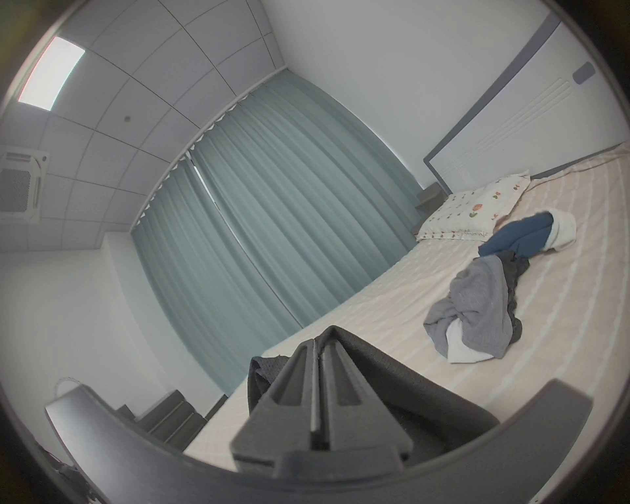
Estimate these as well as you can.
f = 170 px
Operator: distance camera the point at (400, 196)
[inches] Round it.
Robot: 56 inches.
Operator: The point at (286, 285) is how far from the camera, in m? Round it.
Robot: 1.56 meters.
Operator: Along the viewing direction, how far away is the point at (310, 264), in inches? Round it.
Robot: 60 inches.
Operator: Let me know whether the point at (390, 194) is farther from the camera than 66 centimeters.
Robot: Yep.
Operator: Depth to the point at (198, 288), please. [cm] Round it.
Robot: 170 centimeters.
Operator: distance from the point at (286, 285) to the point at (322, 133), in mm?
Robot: 1531 millimeters.
